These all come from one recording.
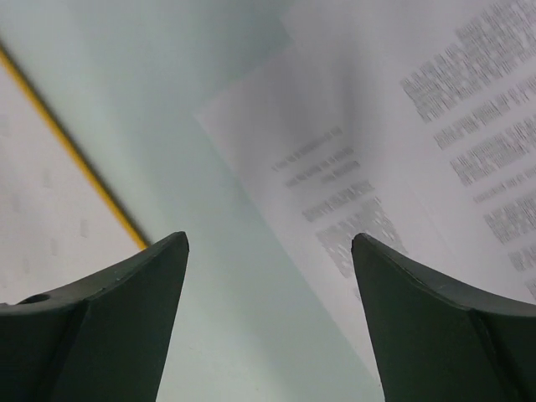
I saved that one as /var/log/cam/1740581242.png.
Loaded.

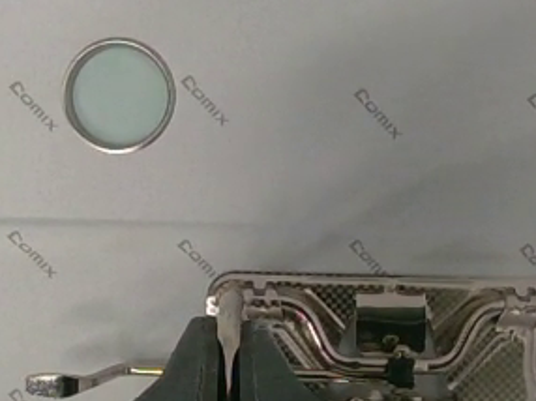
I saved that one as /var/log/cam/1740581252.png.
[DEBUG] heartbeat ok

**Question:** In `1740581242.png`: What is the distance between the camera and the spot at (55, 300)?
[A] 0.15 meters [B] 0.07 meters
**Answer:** B

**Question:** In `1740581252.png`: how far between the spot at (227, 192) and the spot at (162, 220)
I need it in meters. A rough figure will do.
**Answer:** 0.02 meters

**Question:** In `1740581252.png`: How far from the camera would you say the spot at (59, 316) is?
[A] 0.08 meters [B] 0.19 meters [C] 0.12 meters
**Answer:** B

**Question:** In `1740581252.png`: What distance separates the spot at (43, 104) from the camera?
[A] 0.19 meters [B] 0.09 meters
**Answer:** A

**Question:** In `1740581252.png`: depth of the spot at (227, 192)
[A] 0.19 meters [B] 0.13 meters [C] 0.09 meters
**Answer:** A

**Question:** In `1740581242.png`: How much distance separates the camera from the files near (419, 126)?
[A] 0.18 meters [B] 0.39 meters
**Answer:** A

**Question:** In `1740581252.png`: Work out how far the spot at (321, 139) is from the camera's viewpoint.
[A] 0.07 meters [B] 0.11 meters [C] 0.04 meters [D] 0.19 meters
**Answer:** D

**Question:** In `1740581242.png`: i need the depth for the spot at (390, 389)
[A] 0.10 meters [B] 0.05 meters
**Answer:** A

